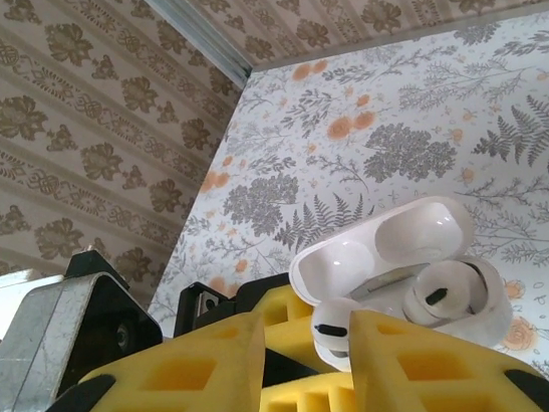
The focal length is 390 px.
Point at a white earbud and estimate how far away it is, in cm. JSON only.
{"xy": [445, 290], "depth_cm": 10.6}
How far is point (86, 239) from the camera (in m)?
0.655
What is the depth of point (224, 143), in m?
0.760
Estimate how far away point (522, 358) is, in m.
0.334
